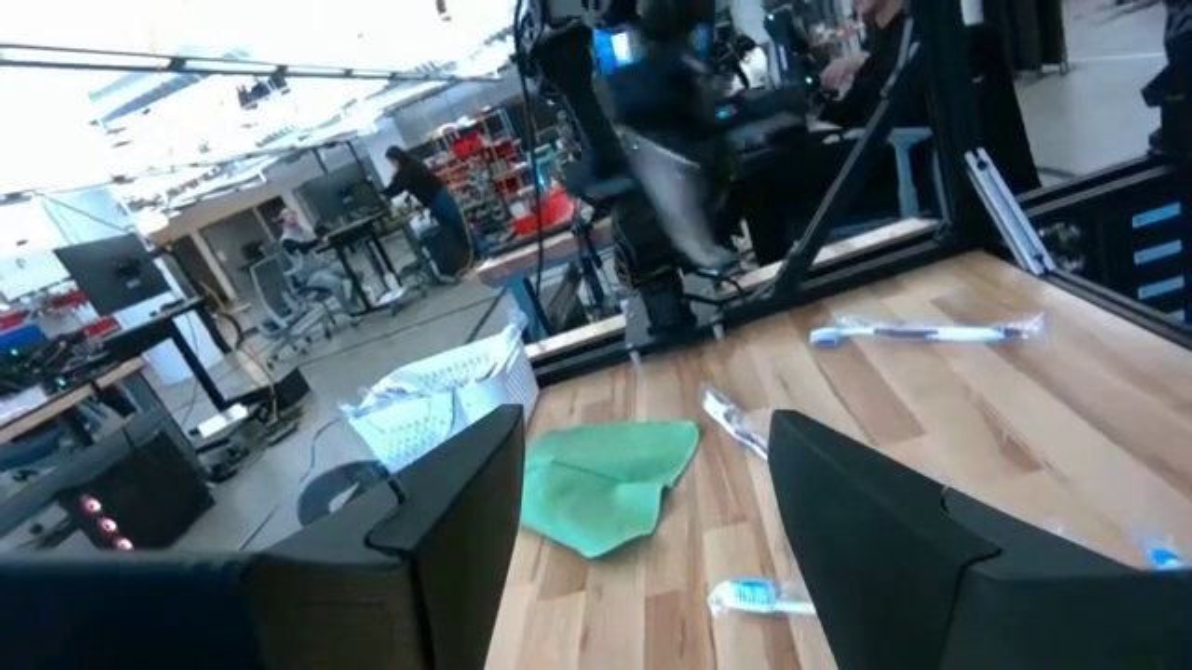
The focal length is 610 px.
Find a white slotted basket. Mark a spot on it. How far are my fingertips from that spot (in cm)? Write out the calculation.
Where the fingertips would meet: at (655, 445), depth: about 11.0 cm
White slotted basket: at (403, 428), depth: about 66.2 cm
Forward = object depth - fingertip depth = 66.2 - 11.0 = 55.2 cm
Right of the fingertips: about -22.6 cm
Down from the fingertips: about 7.9 cm
Total distance = sqrt(forward^2 + right^2 + down^2) = sqrt(55.2^2 + (-22.6)^2 + 7.9^2) = 60.2 cm
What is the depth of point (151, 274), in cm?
347.5
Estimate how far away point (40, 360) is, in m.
2.92
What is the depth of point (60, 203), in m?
4.02
